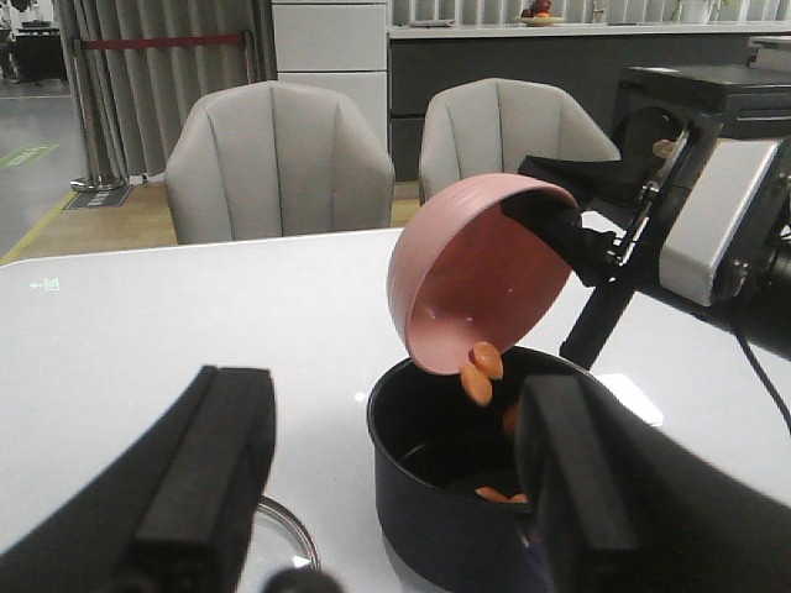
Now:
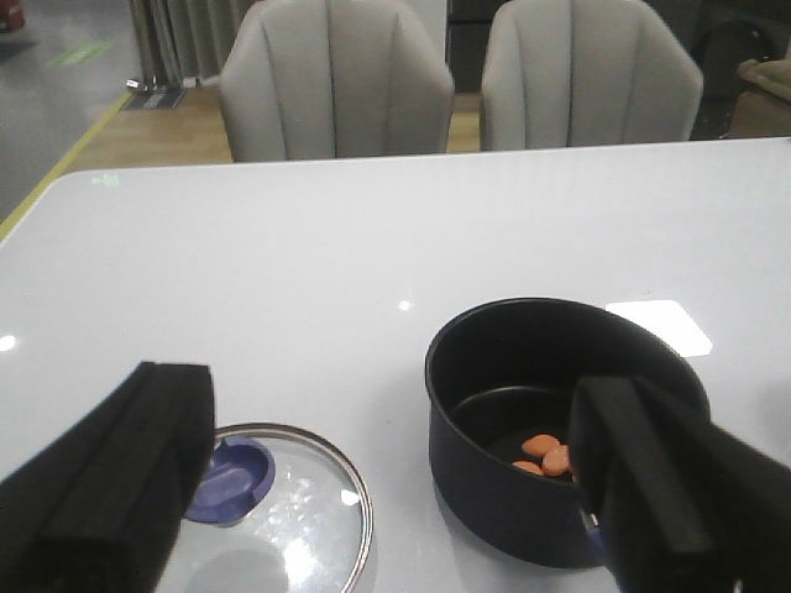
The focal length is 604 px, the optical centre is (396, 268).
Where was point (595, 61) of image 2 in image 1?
[522, 143]
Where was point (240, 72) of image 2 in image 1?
[186, 161]
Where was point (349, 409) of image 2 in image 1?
[297, 470]
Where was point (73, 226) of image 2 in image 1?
[11, 311]
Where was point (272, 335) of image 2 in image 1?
hidden
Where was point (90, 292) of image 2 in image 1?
[27, 373]
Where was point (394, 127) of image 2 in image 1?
[339, 209]
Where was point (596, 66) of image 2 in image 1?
[524, 147]
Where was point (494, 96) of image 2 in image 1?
[432, 176]
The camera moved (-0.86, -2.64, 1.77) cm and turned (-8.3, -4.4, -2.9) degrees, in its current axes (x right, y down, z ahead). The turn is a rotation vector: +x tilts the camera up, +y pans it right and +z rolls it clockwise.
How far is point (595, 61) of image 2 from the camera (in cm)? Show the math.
Match in image 1: (522, 143)
Lens distortion: small
Corrected for the turn = (522, 143) rotated by (8.3, 4.4, 2.9) degrees = (587, 53)
Disparity in x = 587 - 595 = -8 px, too small to triangulate
Depth by eye: about 133.1 cm
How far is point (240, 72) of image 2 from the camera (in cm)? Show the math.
Match in image 1: (186, 161)
Lens distortion: small
Corrected for the turn = (186, 161) rotated by (8.3, 4.4, 2.9) degrees = (238, 62)
Disparity in y = 62 - 72 = -10 px
Pixels from centre = 62 - 268 = -206 px
Depth = (focal length * move down - pixels from centre * move ahead) / disparity = (604 * (-2.64) - (-206) * 1.77) / (-10) = (-1594.56 - (-364.62)) / (-10) = -1229.94 / (-10) = 123.0 cm
